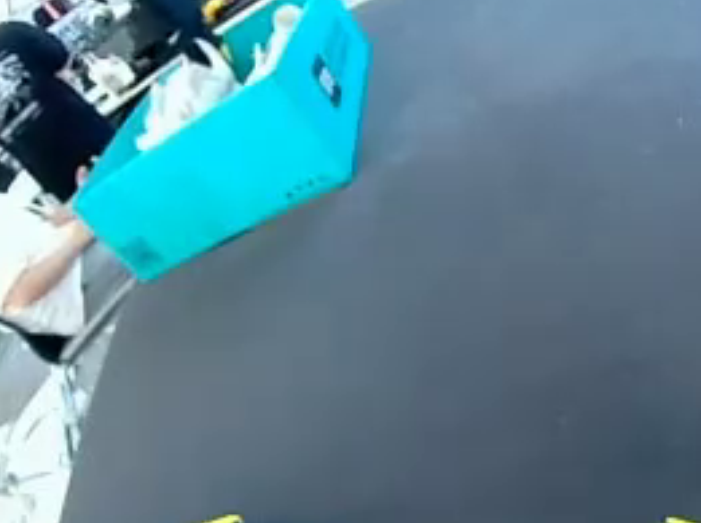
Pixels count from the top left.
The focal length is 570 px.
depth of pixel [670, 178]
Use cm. 34.6 centimeters
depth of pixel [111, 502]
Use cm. 43.9 centimeters
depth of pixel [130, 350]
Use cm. 59.3 centimeters
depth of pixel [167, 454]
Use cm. 43.7 centimeters
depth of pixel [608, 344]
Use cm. 29.2 centimeters
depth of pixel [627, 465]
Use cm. 24.0 centimeters
